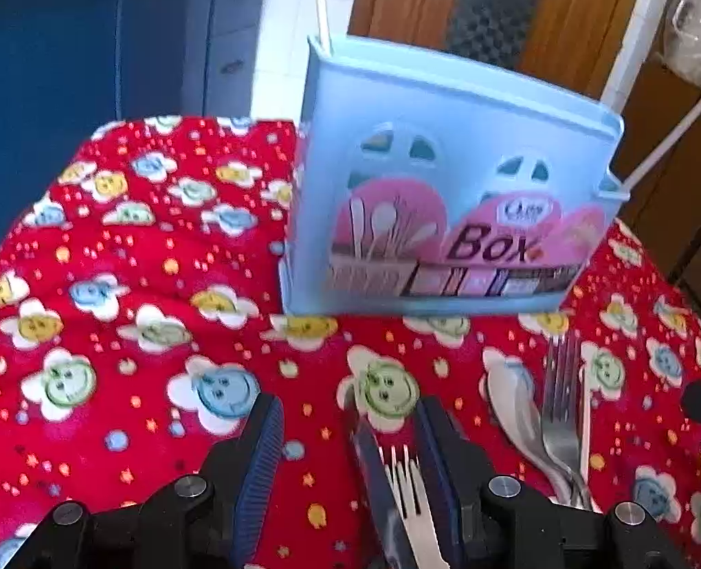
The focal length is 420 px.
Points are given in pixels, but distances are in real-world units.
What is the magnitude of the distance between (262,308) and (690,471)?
0.282m

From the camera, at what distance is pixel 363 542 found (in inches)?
5.68

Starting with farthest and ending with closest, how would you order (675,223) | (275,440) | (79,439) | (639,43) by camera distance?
(639,43) → (675,223) → (79,439) → (275,440)

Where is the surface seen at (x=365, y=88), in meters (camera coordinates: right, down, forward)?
(0.006, -0.073, 0.147)

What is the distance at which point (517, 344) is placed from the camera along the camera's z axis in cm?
22.8

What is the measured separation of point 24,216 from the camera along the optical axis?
0.253 meters

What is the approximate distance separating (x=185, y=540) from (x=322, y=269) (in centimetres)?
15.3

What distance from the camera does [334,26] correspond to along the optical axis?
119.3cm

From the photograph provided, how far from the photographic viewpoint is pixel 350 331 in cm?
20.9

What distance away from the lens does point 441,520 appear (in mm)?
74

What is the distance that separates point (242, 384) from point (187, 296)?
79 mm

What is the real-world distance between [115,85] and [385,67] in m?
0.682

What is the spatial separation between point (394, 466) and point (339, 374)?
1.92 inches

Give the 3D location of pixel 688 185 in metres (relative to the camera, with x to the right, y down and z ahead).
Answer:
(0.804, -0.242, 0.755)

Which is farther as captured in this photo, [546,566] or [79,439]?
[79,439]

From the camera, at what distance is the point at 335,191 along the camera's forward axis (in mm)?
177

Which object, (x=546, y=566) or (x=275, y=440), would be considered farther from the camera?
(x=275, y=440)

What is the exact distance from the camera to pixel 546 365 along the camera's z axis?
213mm

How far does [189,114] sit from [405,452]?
3.314ft

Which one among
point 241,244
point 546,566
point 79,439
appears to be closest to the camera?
point 546,566

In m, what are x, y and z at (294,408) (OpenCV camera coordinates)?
(-0.024, 0.053, 0.176)

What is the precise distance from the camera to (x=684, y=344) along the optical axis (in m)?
0.263

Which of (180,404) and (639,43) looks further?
(639,43)
